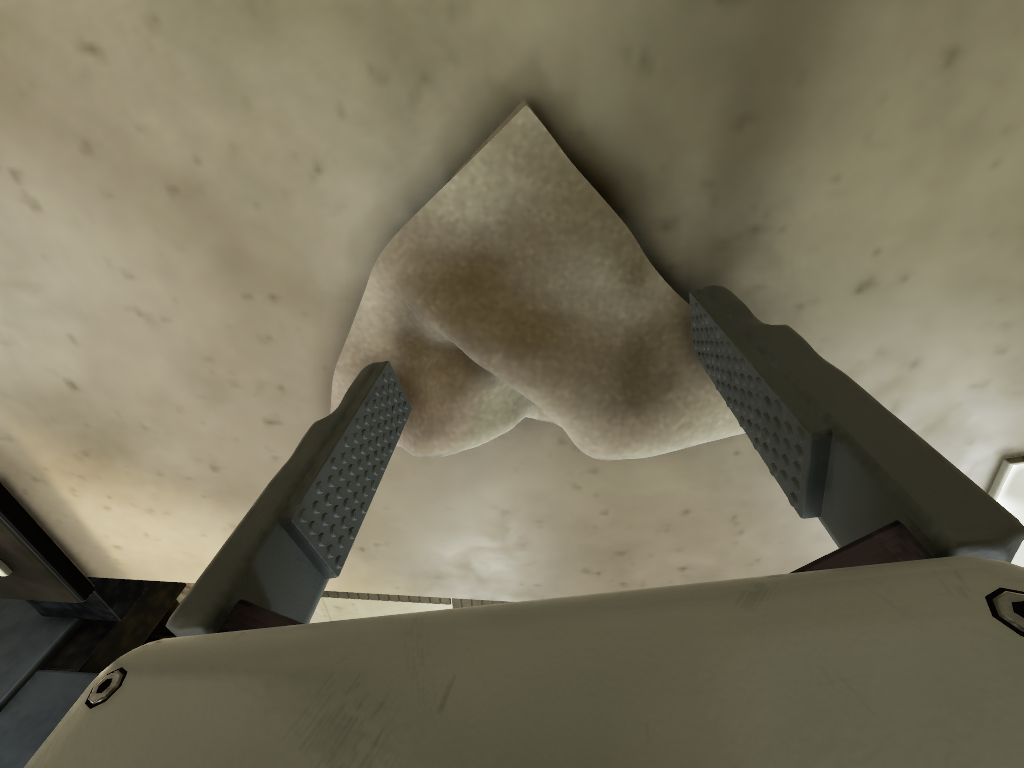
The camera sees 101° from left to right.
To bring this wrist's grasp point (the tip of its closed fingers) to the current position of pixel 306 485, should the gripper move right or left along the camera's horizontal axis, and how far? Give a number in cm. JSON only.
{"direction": "left", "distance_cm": 5.6}

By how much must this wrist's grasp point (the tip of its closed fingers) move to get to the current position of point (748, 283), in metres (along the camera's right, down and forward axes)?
(0.076, -0.026, 0.005)

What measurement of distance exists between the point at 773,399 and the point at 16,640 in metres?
2.29

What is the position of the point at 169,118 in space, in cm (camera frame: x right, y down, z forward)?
(-10.7, -8.3, 13.3)

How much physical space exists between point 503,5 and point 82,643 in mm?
2159

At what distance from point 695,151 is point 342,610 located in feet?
7.12

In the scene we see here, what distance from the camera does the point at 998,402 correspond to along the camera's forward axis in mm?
171

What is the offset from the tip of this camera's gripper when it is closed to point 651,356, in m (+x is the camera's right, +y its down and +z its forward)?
(0.040, 0.000, 0.002)

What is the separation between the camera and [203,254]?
156 millimetres

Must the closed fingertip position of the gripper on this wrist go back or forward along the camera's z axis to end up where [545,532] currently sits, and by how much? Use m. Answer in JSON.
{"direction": "forward", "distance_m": 0.084}

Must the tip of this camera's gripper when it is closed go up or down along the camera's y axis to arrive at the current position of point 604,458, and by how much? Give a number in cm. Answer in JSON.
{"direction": "down", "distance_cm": 3.7}

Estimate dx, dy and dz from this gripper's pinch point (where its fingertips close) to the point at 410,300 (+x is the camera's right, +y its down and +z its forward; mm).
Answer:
(-44, -19, 3)

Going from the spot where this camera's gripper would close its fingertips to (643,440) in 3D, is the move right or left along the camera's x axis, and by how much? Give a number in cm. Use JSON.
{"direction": "right", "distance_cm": 3.7}

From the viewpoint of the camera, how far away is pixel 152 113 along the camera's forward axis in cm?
13.3

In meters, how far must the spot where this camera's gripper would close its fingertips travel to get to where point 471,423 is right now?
0.04

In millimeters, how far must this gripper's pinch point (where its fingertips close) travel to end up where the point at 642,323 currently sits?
39

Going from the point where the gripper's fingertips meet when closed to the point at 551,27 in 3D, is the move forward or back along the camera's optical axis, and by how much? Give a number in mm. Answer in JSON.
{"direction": "back", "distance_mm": 29}

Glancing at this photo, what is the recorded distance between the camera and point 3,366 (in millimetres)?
190

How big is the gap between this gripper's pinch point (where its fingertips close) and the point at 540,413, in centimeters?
3.7

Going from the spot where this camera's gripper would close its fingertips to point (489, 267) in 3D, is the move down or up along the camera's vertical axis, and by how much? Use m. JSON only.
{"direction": "up", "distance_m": 0.029}
